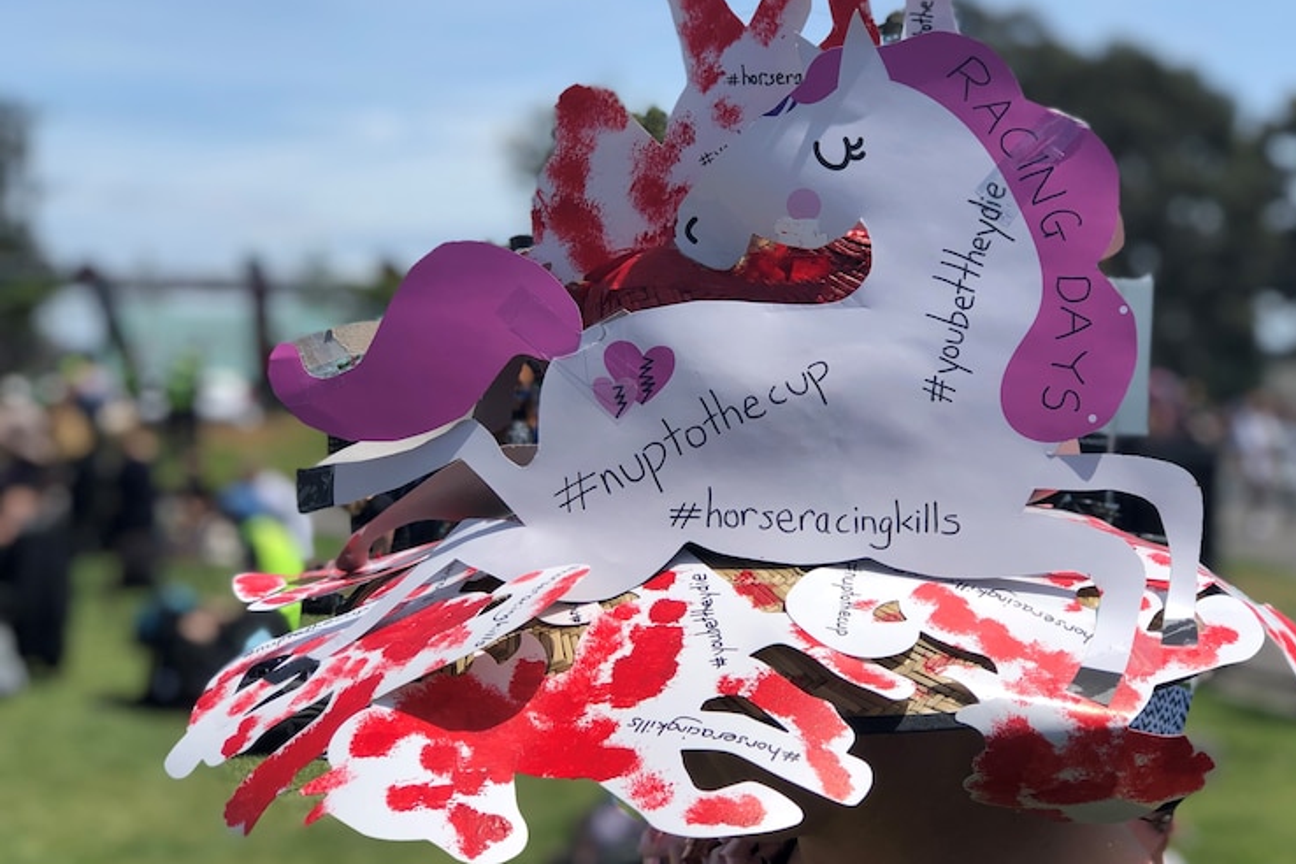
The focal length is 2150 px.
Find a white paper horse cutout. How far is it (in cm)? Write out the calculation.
Location: (843, 380)
Endpoints: (331, 478), (1124, 316)
Span in the image = sqrt((1124 - 331)^2 + (478 - 316)^2) = 809 px
Real span ≈ 35.8 cm
Distance from the camera = focal length * real span / span in the image = 2150 * 35.8 / 809 = 95.1 cm
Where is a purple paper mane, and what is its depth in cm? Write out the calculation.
Location: (1052, 222)
Endpoints: (943, 32), (1112, 415)
Span in the image = sqrt((1112 - 943)^2 + (415 - 32)^2) = 419 px
Real span ≈ 18.6 cm
Distance from the camera = focal length * real span / span in the image = 2150 * 18.6 / 419 = 95.4 cm
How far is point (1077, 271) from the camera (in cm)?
95.3
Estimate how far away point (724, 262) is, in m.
0.986
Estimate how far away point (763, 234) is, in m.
0.970
